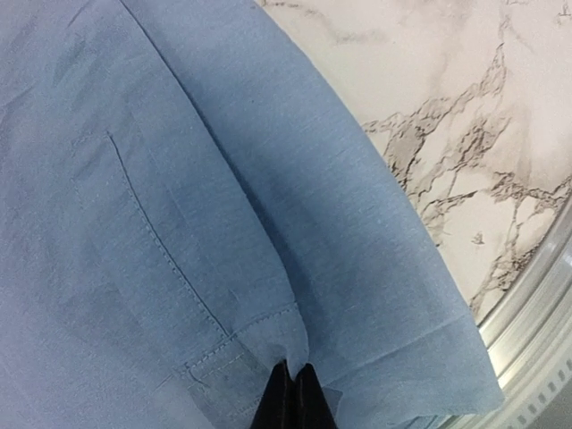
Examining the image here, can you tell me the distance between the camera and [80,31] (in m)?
0.099

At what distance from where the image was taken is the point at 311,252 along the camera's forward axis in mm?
111

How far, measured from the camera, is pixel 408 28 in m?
0.109

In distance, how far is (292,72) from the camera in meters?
0.103

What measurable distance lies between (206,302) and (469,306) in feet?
0.392

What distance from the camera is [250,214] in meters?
0.110

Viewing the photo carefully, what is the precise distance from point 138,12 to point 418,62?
0.126 meters

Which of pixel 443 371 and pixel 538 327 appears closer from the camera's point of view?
pixel 443 371

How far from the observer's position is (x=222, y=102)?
0.106m

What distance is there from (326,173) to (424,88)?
0.061 meters

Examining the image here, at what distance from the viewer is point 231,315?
111mm

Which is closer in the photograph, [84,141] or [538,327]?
[84,141]

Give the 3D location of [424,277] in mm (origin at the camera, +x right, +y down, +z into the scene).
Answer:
(50, 21, 105)

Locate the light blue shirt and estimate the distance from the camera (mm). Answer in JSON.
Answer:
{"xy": [179, 223], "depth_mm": 110}

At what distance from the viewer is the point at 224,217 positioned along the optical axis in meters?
0.110

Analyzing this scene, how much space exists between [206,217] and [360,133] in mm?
65

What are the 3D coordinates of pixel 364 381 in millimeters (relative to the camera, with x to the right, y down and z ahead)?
(31, 69, 114)
